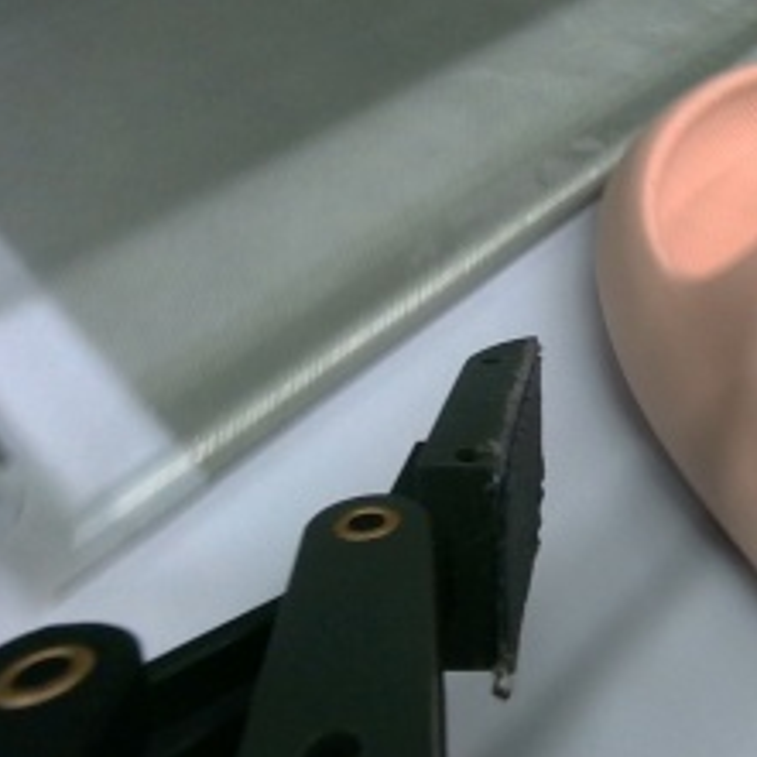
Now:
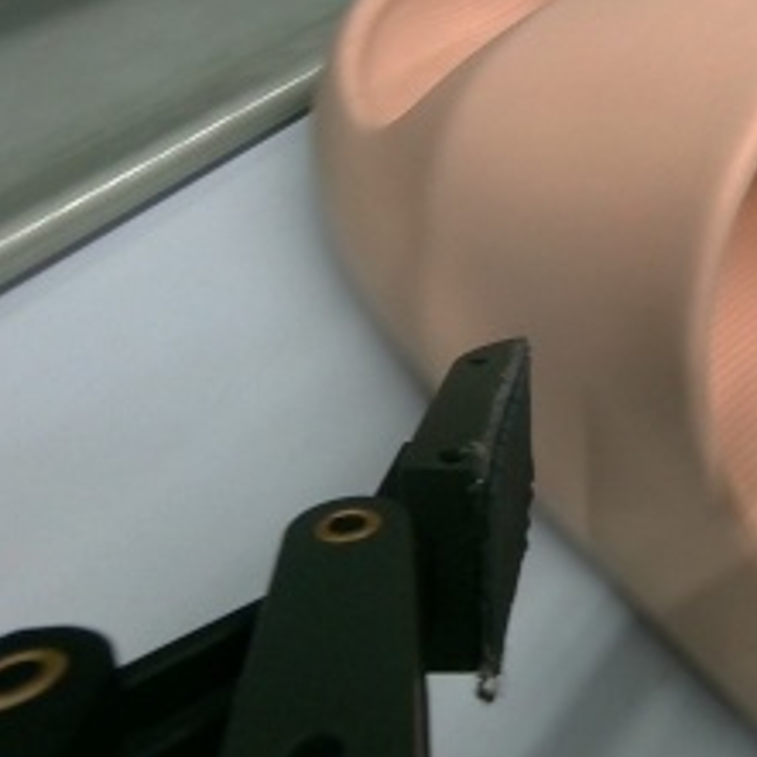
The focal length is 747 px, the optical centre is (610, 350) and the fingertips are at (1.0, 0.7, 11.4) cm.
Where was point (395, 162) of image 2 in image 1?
[709, 321]
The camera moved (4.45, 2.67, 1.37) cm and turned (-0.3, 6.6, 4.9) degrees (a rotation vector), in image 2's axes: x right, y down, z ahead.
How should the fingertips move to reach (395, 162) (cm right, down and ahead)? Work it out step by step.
In image 1: (709, 321)
Lens distortion: small
With the camera's turn undone = (709, 321) rotated by (0.3, -6.6, -4.9) degrees = (620, 313)
Parallax in x = 620 - 395 = 225 px
Pixels from centre = 620 - 610 = 10 px
Depth = (focal length * move right - pixels from centre * move ahead) / parallax = (747 * 4.45 - 10 * 1.37) / 225 = (3324.15 - 13.7) / 225 = 3310.45 / 225 = 14.7 cm
Right of the camera = (x - centre x) * depth / focal length = (395 - 610) * 14.7 / 747 = -4.2 cm
Down from the camera = (y - centre y) * depth / focal length = (162 - 350) * 14.7 / 747 = -3.7 cm
From the fingertips = (right, down, depth) - fingertips = (-4.2, -3.7, 14.7) - (1.0, 0.7, 11.4) = (-5.2, -4.4, 3.3) cm
Between the fingers? no
